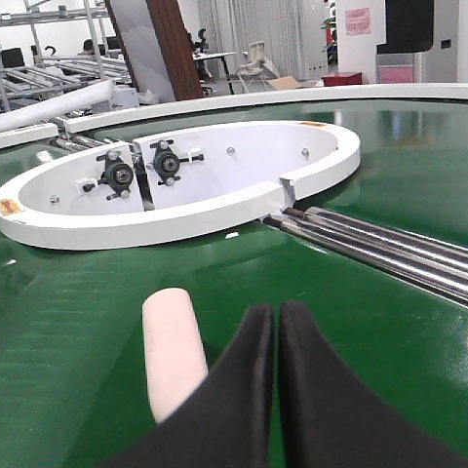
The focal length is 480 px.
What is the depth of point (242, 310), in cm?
46.1
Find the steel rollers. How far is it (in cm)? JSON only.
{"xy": [428, 259], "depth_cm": 51.5}
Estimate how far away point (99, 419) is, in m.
0.350
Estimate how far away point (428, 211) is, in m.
0.641
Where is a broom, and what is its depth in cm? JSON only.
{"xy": [175, 352], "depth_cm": 31.8}
